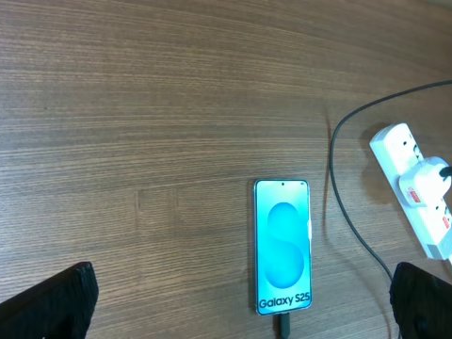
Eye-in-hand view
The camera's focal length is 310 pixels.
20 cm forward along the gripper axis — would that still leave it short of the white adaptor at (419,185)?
Yes
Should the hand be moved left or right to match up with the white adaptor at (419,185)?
Right
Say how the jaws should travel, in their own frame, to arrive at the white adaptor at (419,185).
21.4 cm right, 11.0 cm down and 26.1 cm forward
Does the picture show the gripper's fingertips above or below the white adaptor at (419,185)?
Below
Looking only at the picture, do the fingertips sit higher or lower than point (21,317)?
Higher
